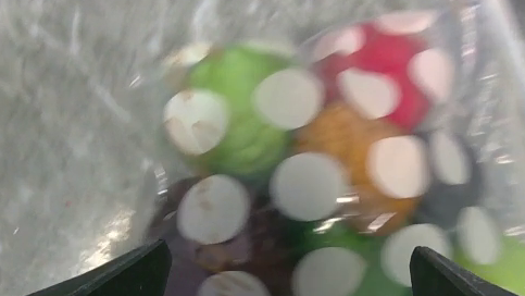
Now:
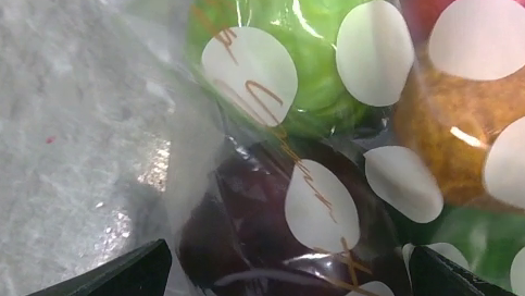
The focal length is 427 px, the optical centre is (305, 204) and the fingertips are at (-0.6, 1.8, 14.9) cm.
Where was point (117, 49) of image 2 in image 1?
[122, 138]
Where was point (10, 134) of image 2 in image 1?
[38, 199]
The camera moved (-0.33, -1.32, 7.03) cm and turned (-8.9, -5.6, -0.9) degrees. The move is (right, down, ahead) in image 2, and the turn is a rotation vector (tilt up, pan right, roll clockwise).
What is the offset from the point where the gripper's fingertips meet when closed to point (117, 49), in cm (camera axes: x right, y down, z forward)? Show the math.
In image 1: (122, 138)
Lens distortion: small
Without the rotation = (122, 138) rotated by (8.9, 5.6, 0.9) degrees = (165, 69)
Parallax in x = 165 - 117 = 48 px
Pixels from centre = 165 - 305 = -140 px
Depth = (focal length · move right - pixels from centre · move ahead) / parallax = (427 · (-0.33) - (-140) · 7.03) / 48 = (-140.91 - (-984.2)) / 48 = 843.29 / 48 = 17.6 cm
Right of the camera = (x - centre x) · depth / focal length = (117 - 305) · 17.6 / 427 = -7.7 cm
Down from the camera = (y - centre y) · depth / focal length = (49 - 204) · 17.6 / 427 = -6.4 cm
From the fingertips = (right, down, depth) - fingertips = (-7.7, -6.4, 17.6) - (-0.6, 1.8, 14.9) = (-7.1, -8.2, 2.7) cm
Between the fingers? no
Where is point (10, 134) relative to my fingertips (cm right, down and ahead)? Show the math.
In image 1: (38, 199)
Lens distortion: small
Without the rotation = (38, 199) rotated by (8.9, 5.6, 0.9) degrees = (90, 130)
Parallax in x = 90 - 10 = 80 px
Pixels from centre = 90 - 305 = -215 px
Depth = (focal length · move right - pixels from centre · move ahead) / parallax = (427 · (-0.33) - (-215) · 7.03) / 80 = (-140.91 - (-1511.45)) / 80 = 1370.54 / 80 = 17.1 cm
Right of the camera ≈ -12.0 cm
Down from the camera ≈ -2.8 cm
From the fingertips = (right, down, depth) - fingertips = (-12.0, -2.8, 17.1) - (-0.6, 1.8, 14.9) = (-11.4, -4.6, 2.2) cm
Between the fingers? no
